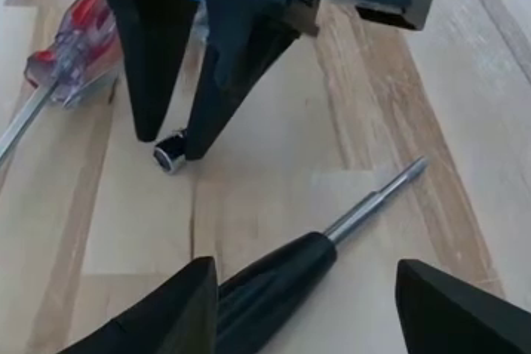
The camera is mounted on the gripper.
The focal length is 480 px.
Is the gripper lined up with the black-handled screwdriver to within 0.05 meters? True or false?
true

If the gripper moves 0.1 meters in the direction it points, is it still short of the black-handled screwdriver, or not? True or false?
false

